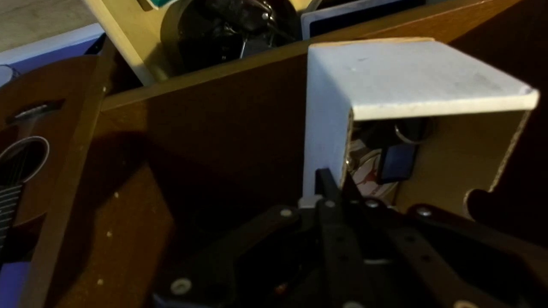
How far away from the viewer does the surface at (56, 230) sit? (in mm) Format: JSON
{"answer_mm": 180}
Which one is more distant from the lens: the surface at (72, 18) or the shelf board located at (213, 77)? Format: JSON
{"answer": "surface at (72, 18)"}
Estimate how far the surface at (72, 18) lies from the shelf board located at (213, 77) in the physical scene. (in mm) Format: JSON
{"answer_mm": 1454}
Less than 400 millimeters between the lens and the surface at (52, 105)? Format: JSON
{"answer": false}
